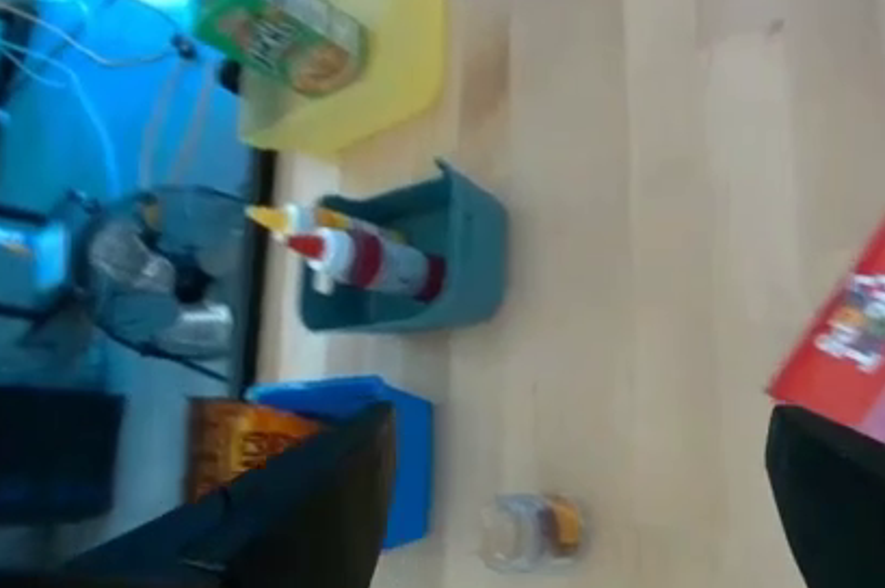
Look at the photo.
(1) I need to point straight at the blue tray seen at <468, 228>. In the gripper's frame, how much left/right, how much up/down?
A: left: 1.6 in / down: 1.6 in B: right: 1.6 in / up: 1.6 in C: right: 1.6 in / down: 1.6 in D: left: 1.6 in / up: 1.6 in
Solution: A
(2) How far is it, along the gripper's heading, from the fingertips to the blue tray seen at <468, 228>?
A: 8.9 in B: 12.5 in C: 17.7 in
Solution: B
